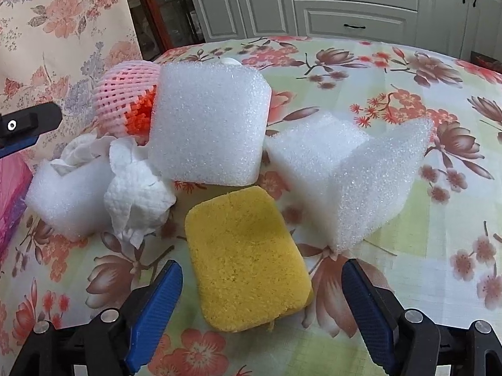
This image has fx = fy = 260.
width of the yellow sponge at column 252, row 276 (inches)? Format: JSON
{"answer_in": 1.8}
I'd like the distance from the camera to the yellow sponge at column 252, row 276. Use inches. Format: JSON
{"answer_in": 4.2}
